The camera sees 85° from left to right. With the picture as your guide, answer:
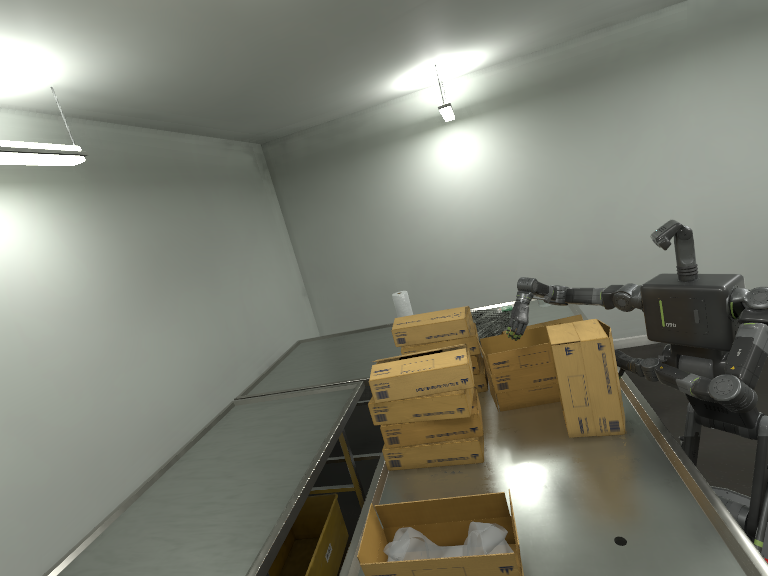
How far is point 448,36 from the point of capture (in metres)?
2.606

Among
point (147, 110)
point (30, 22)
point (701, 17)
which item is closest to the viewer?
point (30, 22)

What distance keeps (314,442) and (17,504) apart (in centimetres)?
121.8

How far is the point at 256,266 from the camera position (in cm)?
373.0

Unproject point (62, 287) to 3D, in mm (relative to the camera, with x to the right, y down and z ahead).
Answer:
(-1580, -2, 2044)

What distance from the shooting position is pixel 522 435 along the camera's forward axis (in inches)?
68.14

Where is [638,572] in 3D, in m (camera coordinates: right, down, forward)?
(0.654, 0.732, 1.070)

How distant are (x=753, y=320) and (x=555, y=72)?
2.947 m

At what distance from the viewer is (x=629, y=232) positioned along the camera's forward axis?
12.270 feet

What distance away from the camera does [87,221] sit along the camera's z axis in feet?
7.359

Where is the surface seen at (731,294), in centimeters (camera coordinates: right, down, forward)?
(119.2, 2.2, 142.7)

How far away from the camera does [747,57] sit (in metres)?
3.245

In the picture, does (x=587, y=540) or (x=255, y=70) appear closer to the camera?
(x=587, y=540)

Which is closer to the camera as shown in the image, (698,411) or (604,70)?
(698,411)

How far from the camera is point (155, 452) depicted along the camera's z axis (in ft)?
7.731

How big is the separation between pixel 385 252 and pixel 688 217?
272.0 cm

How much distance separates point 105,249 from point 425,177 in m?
2.708

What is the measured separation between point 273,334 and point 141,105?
2058 millimetres

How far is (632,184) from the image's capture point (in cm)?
363.7

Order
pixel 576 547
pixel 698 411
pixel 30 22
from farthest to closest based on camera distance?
1. pixel 698 411
2. pixel 30 22
3. pixel 576 547

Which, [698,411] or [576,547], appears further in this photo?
[698,411]

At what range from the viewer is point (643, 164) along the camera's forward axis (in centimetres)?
358.0

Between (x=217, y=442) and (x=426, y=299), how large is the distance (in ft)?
8.170
